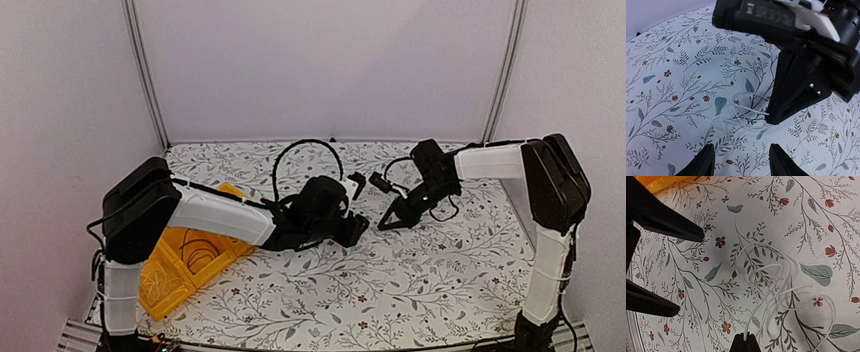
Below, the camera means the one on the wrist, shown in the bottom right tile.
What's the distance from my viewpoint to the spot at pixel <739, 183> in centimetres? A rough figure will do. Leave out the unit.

19

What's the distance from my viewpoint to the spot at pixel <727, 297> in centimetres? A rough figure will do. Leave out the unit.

16

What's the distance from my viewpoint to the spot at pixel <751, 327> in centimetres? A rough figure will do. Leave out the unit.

14

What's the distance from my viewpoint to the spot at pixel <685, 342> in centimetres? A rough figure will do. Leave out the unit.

17

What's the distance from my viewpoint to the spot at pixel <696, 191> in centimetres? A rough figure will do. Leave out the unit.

23

